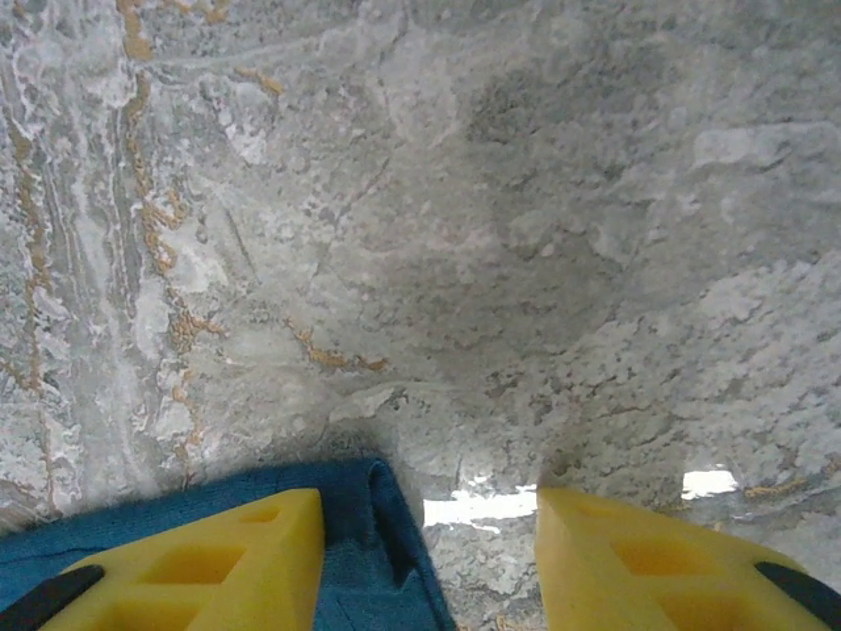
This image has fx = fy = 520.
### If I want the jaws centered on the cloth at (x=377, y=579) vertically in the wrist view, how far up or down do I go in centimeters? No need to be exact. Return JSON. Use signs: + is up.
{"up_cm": -2}

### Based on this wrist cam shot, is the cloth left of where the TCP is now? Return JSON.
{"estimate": true}

